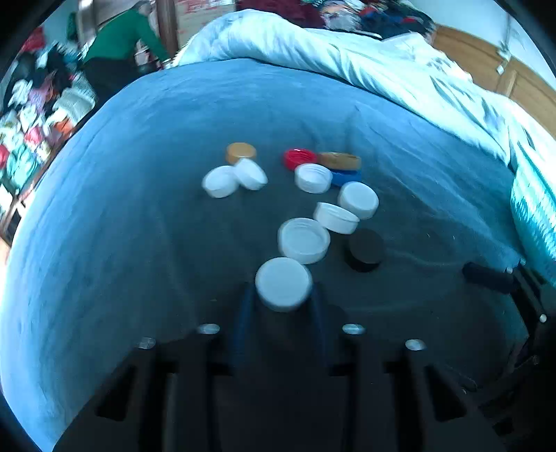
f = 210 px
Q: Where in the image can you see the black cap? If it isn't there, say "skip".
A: column 366, row 249
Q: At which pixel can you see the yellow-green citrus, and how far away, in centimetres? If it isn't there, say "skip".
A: skip
